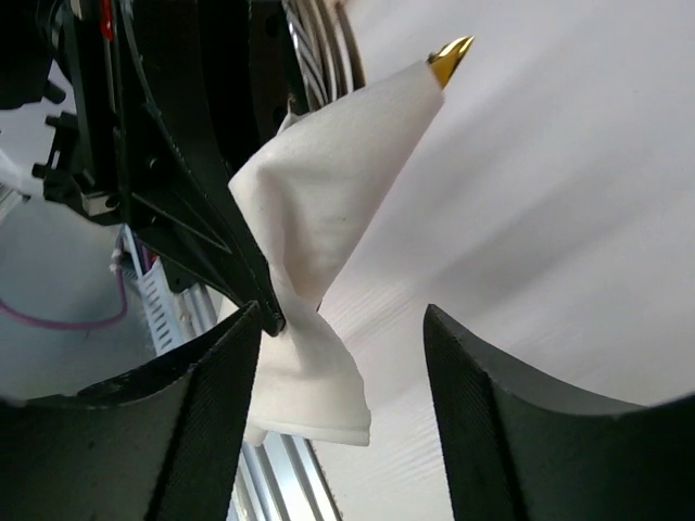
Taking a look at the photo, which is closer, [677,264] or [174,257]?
[174,257]

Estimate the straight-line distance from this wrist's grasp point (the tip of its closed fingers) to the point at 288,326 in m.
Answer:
0.028

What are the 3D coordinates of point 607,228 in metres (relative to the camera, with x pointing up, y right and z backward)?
(0.021, 0.175, -0.286)

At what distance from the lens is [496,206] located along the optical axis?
1.067ft

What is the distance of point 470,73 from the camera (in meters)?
0.363

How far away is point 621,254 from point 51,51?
0.333 m

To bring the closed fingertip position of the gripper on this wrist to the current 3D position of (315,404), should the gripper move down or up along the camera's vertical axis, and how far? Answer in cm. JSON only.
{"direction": "down", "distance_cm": 4.0}

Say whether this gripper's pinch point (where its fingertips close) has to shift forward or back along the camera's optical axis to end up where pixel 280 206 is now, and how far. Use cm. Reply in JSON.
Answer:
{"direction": "back", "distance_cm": 2.9}

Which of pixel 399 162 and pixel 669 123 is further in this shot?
pixel 669 123

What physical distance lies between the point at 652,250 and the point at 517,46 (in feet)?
0.643

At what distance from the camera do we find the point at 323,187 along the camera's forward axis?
0.114 m

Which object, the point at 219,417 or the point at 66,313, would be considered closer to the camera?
the point at 219,417

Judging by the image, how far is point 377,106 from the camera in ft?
0.314

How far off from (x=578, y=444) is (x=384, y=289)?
0.301 metres

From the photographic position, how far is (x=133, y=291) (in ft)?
1.634

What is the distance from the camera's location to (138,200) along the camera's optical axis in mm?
173

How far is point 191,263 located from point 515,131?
27.0cm

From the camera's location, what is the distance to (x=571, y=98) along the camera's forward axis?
0.318 m

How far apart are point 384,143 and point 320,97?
0.76 inches

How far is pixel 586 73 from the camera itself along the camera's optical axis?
1.043ft

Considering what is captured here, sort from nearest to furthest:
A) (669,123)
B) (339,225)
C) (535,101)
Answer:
(339,225), (669,123), (535,101)

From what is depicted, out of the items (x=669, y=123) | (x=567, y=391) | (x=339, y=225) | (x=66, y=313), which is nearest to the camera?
(x=567, y=391)

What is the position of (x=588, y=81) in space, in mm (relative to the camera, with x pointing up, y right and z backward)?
(134, 179, -316)

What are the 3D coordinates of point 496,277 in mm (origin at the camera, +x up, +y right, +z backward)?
(-13, 109, -313)

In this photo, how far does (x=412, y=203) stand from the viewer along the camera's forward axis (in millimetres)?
359

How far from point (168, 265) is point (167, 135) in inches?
14.29

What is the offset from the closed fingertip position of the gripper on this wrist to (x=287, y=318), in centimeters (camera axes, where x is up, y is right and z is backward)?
(-0.4, -2.1, -1.2)
